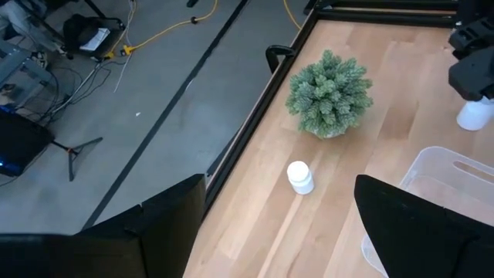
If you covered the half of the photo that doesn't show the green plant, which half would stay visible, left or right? right
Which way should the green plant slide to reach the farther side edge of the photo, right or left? left
